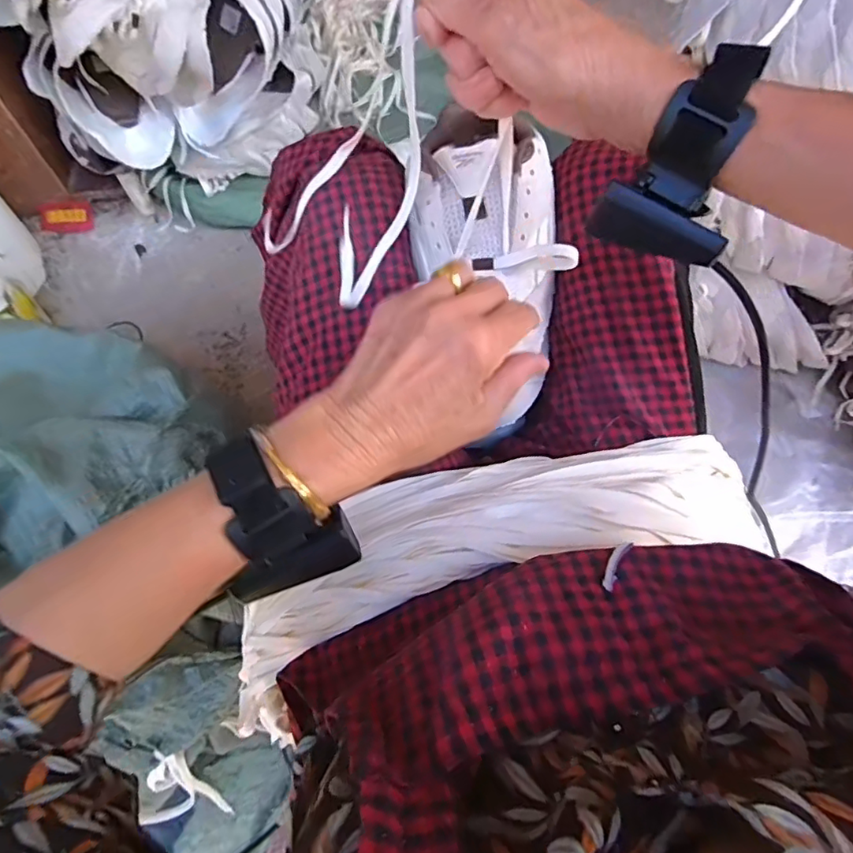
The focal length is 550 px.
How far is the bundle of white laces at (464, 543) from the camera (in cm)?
38.5
